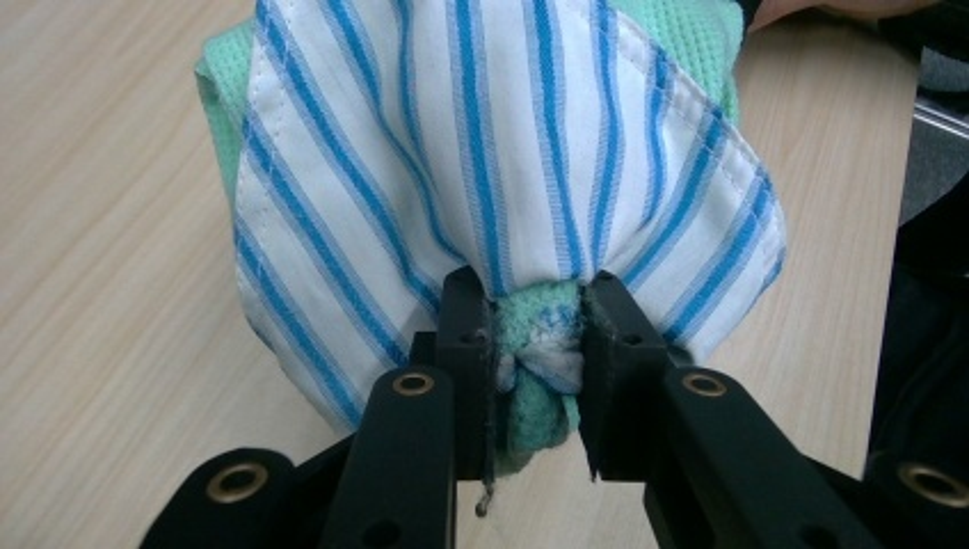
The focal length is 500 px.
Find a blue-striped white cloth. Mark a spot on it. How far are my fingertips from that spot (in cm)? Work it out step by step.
Where the fingertips would meet: pixel (526, 307), depth ≈ 11.4 cm
Blue-striped white cloth: pixel (503, 147), depth ≈ 8.5 cm
Forward = object depth − fingertip depth = 8.5 − 11.4 = -2.9 cm
Right of the fingertips ≈ -0.6 cm
Down from the fingertips ≈ -2.9 cm
Distance = √(forward² + right² + down²) = √((-2.9)² + (-0.6)² + (-2.9)²) = 4.1 cm
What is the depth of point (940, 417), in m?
0.312
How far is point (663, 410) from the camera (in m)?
0.071
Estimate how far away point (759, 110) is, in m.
0.286
